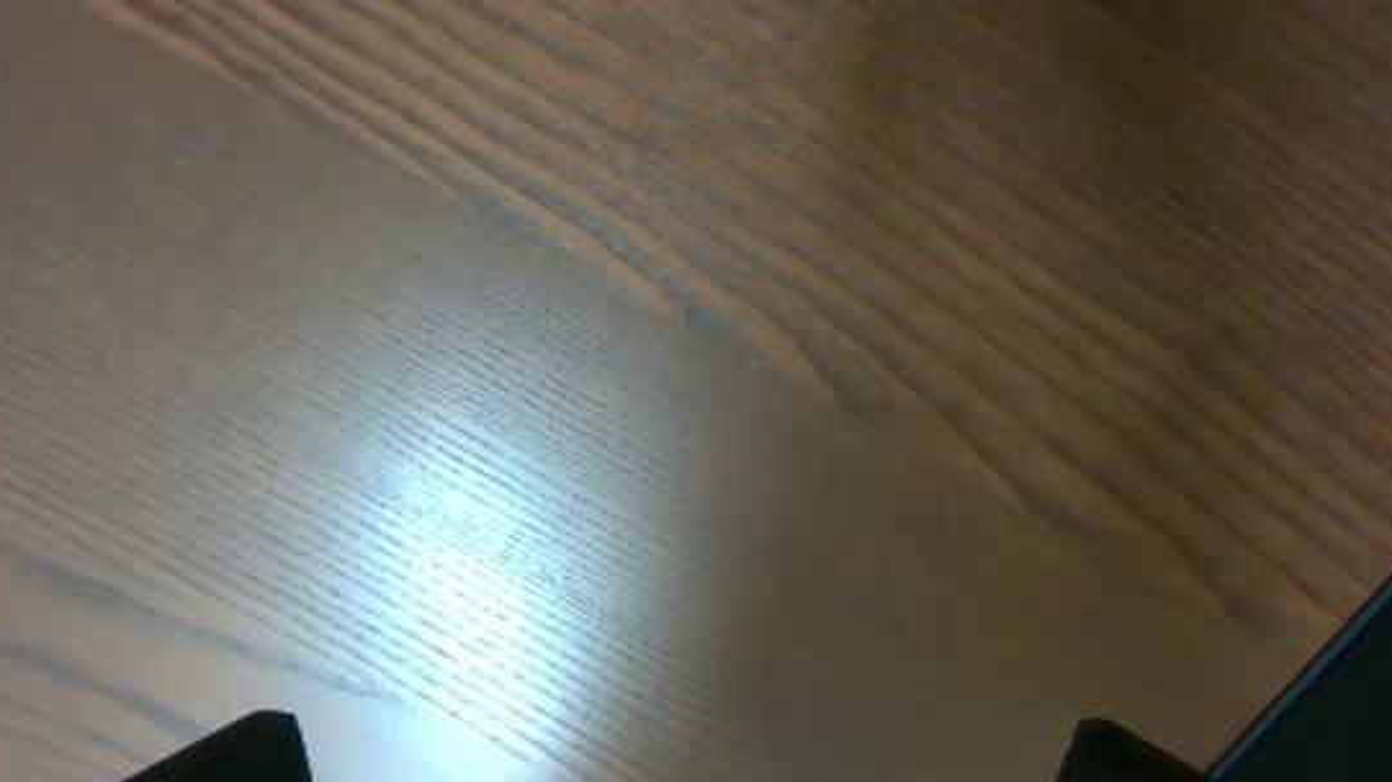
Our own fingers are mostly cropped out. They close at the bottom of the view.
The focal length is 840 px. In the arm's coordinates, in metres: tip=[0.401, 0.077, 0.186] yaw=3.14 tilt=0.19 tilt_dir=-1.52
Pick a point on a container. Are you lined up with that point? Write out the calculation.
Container: at (1390, 721)
Where the gripper would land: (679, 410)
Offset right in the image ≈ 0.233 m
Offset up in the image ≈ -0.093 m
Image right, in the arm's axes = (cos(yaw), sin(yaw)) = (cos(3.14), sin(3.14)) = (-1.000, 0.002)
Image up, in the arm's axes = (-sin(yaw), cos(yaw)) = (-0.002, -1.000)
Move = offset right × image right + offset up × image up = 0.233 × (-1.000, 0.002) + (-0.093) × (-0.002, -1.000) = (-0.233, 0.093) m
Target = tip + move = (0.401, 0.077) + (-0.233, 0.093) = (0.168, 0.170) m
Distance to move = √((-0.233)² + 0.093²) = 0.251 m
Lined up (within 0.02 m)? 0.251 ≥ 0.02, so no
